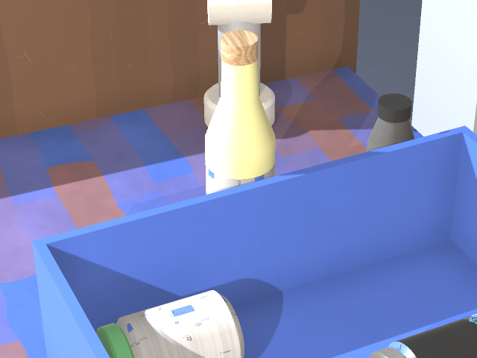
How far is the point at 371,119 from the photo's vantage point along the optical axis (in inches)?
50.56

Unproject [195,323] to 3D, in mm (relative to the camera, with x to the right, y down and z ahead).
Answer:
(-33, 111, 893)

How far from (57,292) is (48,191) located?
0.332 meters

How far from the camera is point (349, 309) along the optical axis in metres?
1.005

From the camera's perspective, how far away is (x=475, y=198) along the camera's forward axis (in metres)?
1.033

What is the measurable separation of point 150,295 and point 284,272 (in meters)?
0.127

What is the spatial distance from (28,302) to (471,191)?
0.405 m

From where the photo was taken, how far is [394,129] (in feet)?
3.367

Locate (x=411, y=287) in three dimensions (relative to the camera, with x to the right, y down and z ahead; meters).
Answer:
(0.153, 0.096, 1.030)

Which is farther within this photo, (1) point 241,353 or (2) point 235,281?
(2) point 235,281

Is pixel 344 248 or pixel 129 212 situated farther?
pixel 129 212

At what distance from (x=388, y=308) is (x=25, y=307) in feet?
1.039

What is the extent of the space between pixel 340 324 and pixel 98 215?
0.920ft

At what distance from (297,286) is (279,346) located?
0.083 metres

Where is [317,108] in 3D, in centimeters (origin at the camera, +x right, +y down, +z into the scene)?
(8.9, -7.9, 130.6)

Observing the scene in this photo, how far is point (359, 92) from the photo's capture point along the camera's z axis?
4.387 ft

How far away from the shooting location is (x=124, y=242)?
0.923 meters

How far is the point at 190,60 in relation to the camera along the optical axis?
129.9 centimetres

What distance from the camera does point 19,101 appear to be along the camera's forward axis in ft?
4.072

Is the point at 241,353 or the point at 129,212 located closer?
the point at 241,353

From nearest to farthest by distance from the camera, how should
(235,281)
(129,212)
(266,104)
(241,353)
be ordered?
(241,353)
(235,281)
(129,212)
(266,104)

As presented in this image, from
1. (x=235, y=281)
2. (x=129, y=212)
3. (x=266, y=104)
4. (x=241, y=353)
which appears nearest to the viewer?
(x=241, y=353)

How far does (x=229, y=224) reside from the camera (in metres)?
0.962
